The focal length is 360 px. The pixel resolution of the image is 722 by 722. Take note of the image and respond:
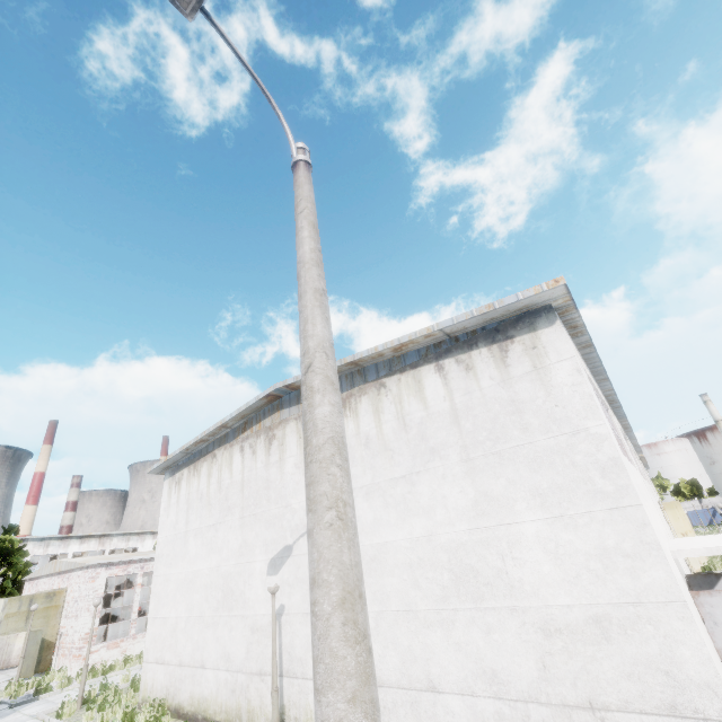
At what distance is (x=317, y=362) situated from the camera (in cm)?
338

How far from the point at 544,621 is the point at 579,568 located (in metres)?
1.11

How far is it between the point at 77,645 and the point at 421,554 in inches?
878

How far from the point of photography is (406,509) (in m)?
8.38

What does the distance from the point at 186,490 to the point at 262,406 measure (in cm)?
531

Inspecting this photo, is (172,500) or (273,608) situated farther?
(172,500)

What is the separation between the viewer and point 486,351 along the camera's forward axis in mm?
8273

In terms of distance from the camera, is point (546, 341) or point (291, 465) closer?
point (546, 341)

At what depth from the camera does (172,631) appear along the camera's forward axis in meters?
12.4

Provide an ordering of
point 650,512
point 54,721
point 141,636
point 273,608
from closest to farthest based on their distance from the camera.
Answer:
point 650,512, point 273,608, point 54,721, point 141,636

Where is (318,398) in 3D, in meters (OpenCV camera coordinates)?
(-0.38, 0.34, 3.21)

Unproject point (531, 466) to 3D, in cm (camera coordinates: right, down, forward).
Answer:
(332, 205, 702)

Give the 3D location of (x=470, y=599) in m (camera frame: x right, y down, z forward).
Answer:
(2.14, 4.63, 7.01)

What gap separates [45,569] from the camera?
2423 centimetres

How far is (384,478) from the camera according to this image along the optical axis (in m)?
8.98

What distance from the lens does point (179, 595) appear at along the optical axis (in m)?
12.8

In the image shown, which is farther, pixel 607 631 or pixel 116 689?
pixel 116 689

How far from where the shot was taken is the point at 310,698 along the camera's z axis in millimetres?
8492

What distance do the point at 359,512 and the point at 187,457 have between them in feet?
30.8

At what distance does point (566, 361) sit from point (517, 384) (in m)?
1.03

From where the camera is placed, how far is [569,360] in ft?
23.5

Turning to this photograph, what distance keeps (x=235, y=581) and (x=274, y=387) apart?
20.1 feet

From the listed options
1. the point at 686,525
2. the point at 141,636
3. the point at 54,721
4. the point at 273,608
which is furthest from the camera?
the point at 686,525
